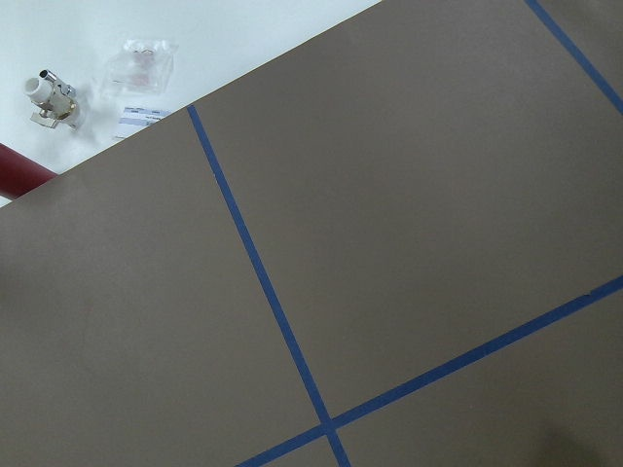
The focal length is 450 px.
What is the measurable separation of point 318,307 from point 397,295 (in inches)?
3.16

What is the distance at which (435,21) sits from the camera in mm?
522

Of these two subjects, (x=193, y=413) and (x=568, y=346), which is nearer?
(x=568, y=346)

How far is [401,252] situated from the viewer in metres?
0.459

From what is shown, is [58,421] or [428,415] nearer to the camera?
[428,415]

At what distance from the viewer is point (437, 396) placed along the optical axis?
416 millimetres

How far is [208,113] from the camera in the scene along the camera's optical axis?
551mm

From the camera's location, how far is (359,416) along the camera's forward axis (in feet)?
1.396

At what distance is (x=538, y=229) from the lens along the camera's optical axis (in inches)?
17.24

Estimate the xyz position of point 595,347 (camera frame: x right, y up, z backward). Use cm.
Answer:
(25.3, -10.0, -40.1)

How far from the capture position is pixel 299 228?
488mm

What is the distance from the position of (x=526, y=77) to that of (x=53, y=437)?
2.085 ft

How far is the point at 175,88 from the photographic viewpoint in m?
0.684

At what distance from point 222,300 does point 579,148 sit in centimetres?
39.7

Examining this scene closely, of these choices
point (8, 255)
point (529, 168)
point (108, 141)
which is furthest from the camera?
point (108, 141)

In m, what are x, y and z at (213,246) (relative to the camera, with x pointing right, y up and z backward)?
(-0.109, -0.012, -0.502)

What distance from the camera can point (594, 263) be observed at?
0.420 meters

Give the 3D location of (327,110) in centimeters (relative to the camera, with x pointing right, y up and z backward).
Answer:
(1.8, 14.4, -51.9)

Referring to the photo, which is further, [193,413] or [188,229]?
[188,229]

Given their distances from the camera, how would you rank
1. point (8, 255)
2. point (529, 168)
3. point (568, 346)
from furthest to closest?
1. point (8, 255)
2. point (529, 168)
3. point (568, 346)

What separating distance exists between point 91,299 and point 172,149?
199 mm

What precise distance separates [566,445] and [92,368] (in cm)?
47.1

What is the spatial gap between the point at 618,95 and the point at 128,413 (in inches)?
23.69
